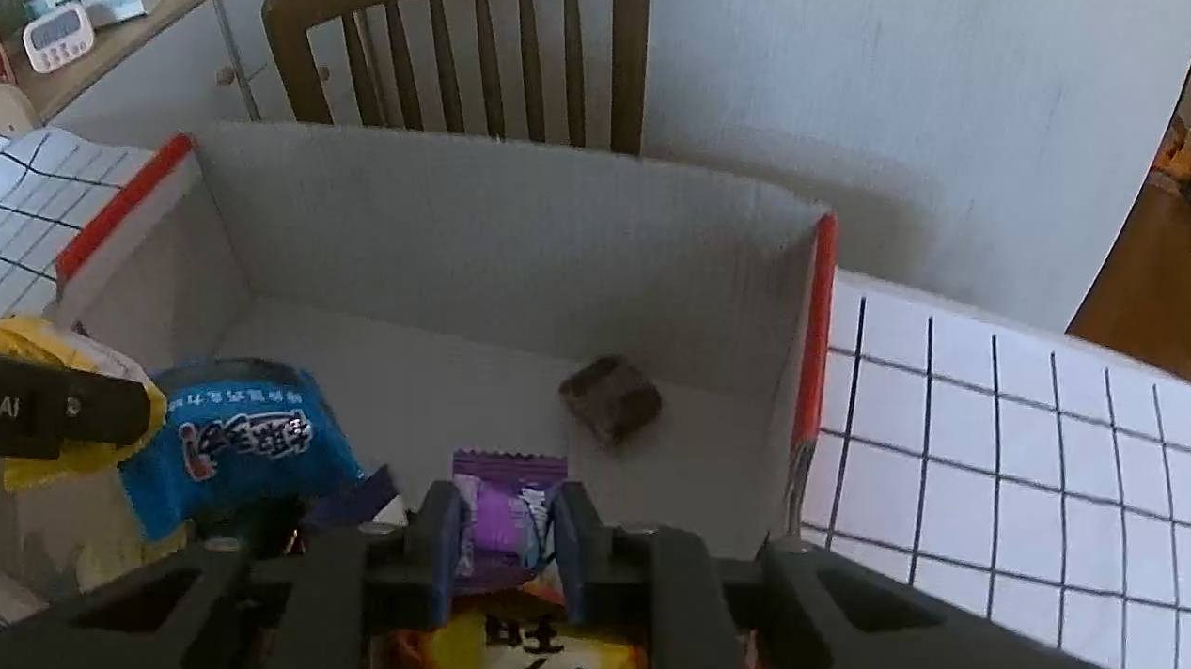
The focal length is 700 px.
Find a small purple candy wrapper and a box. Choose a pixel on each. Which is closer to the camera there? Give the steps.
Small purple candy wrapper: at (504, 536), depth ≈ 13.4 cm
Box: at (441, 277), depth ≈ 30.6 cm
Comparison: 13.4 < 30.6
Answer: small purple candy wrapper
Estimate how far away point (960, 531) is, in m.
0.24
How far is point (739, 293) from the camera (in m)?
0.25
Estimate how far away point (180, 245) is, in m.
0.30
